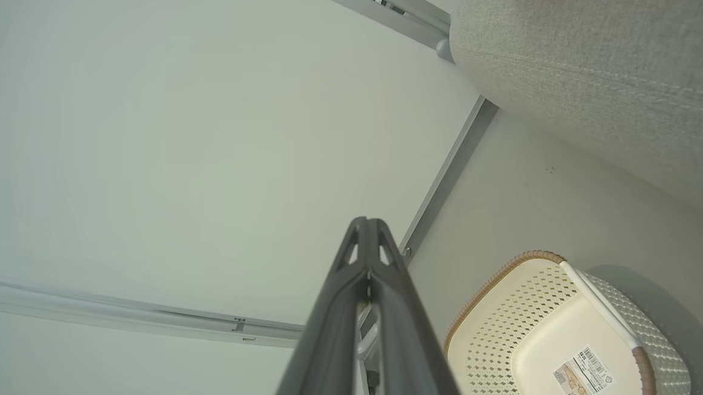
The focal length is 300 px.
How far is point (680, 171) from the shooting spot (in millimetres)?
156

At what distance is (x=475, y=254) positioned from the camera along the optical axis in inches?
26.87

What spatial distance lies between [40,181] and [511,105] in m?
0.97

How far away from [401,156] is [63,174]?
32.06 inches

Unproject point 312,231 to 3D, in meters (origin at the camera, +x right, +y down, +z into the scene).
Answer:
(-0.109, 0.097, 0.844)

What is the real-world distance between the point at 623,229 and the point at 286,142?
652 mm

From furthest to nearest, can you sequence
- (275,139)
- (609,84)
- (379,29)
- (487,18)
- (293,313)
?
(293,313) > (275,139) > (379,29) > (487,18) > (609,84)

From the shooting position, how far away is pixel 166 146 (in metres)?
0.69

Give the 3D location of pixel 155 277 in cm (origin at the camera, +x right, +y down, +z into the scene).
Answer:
(-56.4, 23.2, 84.7)

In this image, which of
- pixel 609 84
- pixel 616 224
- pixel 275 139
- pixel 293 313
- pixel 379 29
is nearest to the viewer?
pixel 609 84

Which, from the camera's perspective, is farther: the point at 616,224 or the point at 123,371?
the point at 123,371

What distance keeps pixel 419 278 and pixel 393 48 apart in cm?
62.3

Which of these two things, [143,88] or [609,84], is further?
[143,88]

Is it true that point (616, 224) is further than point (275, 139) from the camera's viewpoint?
No

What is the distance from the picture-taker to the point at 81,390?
671mm

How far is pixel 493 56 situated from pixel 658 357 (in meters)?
0.36

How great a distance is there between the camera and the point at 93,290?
2.632 ft

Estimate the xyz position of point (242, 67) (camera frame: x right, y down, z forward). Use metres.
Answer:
(-0.229, -0.274, 0.627)

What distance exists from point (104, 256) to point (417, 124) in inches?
35.25

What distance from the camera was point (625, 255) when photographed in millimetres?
391

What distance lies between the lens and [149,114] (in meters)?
0.65

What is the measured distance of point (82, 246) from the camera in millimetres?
755

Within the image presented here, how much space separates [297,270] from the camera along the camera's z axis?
0.91 metres
